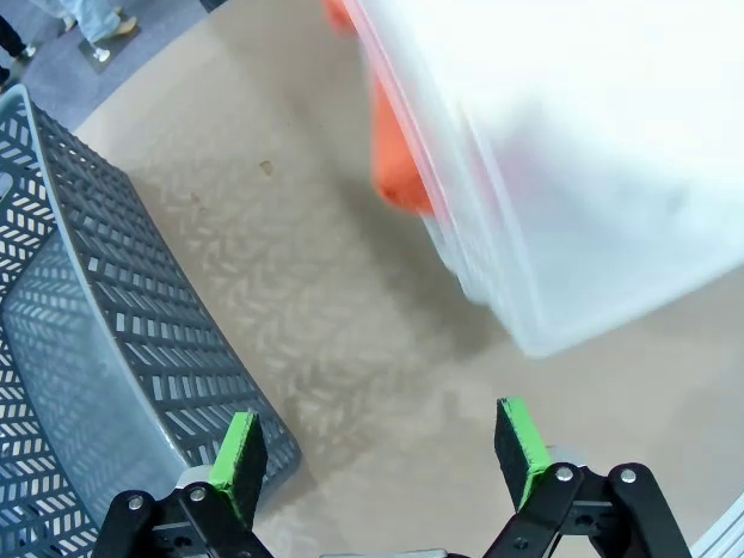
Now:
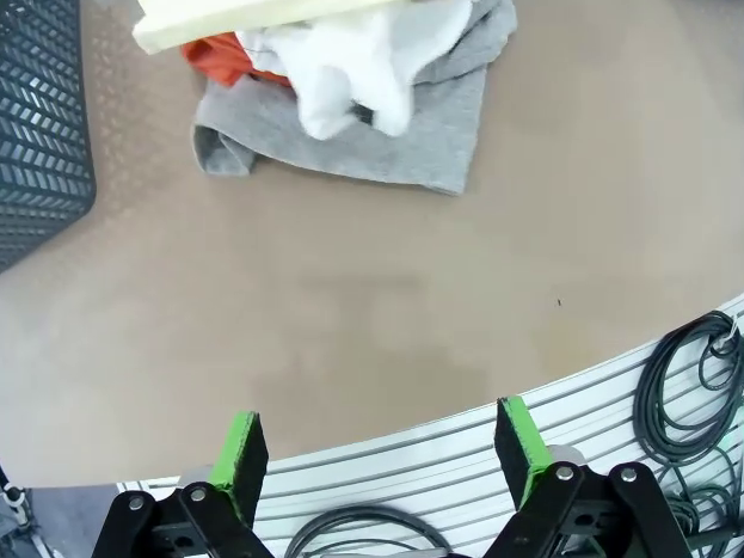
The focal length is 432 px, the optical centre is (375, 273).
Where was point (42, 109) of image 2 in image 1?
[195, 369]
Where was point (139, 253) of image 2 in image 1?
[397, 501]
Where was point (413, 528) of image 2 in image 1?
out of view
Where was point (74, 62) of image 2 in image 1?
[179, 282]
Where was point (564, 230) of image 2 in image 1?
out of view
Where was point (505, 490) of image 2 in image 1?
[734, 525]
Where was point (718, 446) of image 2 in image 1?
out of view
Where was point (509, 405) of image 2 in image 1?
on the gripper
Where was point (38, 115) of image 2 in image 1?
[197, 381]
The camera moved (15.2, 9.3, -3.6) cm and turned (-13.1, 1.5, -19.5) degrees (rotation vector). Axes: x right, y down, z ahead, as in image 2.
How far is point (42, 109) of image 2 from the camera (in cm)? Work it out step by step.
Match in image 1: (195, 369)
Lens distortion: too large to triangulate
Depth ≈ 24.0 cm
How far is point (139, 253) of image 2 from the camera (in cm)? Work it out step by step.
Match in image 1: (397, 501)
Lens distortion: too large to triangulate
Depth ≈ 29.9 cm
